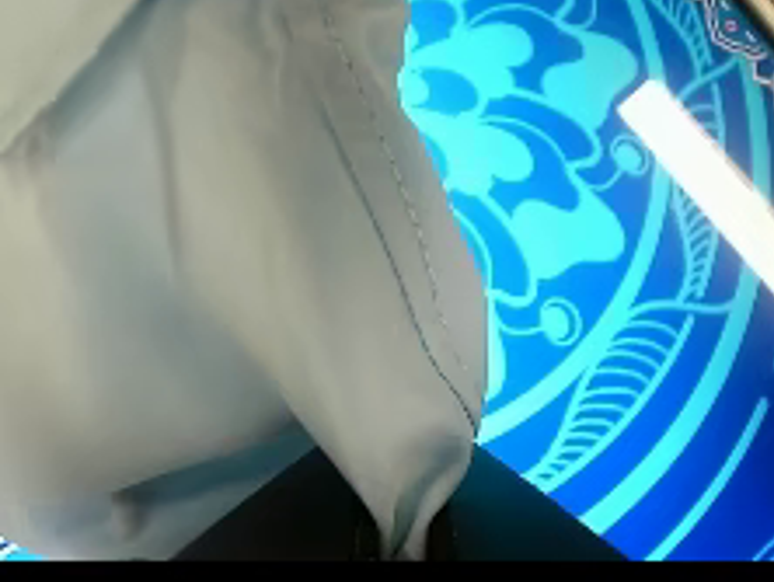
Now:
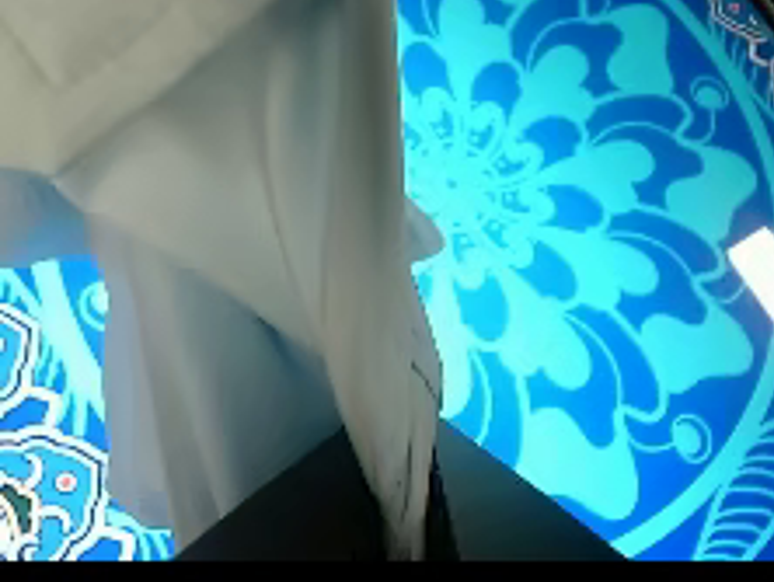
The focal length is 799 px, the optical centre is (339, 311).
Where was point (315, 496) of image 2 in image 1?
on the gripper
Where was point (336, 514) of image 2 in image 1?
on the gripper
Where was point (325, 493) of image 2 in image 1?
on the gripper
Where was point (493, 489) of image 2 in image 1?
on the gripper
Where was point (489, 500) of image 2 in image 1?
on the gripper
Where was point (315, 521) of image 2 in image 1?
on the gripper
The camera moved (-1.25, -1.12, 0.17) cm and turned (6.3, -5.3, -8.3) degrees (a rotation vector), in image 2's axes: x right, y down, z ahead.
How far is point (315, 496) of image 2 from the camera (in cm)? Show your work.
Same point in image 1: it moves with the camera, so can't triangulate
Depth by eye ~ 11.9 cm
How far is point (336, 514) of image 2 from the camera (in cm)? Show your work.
Same point in image 1: it moves with the camera, so can't triangulate
Depth by eye ~ 11.7 cm
